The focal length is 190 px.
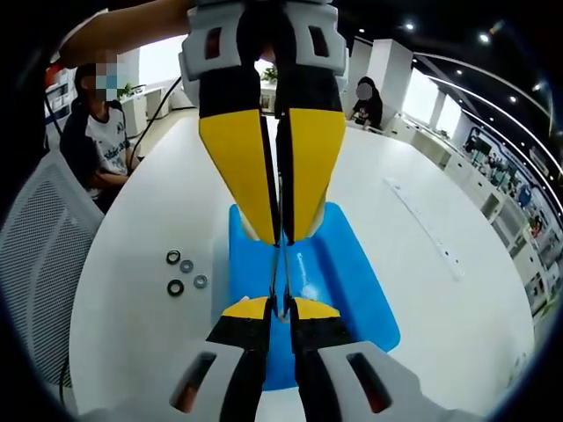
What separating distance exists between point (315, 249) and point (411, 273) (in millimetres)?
150

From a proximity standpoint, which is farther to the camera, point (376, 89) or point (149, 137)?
point (149, 137)

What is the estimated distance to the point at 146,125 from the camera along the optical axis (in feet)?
8.21

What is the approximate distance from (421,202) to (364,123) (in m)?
1.95

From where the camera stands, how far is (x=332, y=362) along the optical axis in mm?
48

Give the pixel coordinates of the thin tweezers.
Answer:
[274, 271]

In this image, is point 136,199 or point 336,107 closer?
point 336,107

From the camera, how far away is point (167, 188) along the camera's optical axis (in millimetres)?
268

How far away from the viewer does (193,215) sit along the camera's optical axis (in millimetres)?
234

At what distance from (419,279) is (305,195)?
25.6cm

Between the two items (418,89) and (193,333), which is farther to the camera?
(418,89)

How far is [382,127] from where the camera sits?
1.90 metres

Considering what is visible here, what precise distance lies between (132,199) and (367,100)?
2299 millimetres

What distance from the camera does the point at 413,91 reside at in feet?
9.82

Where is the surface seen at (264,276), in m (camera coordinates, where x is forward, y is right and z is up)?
(0.185, -0.020, -0.064)

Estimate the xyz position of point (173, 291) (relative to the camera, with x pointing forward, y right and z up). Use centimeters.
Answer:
(15.5, -11.2, -7.8)

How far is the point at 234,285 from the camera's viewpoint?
0.16 metres

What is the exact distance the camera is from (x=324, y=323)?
7.4 cm
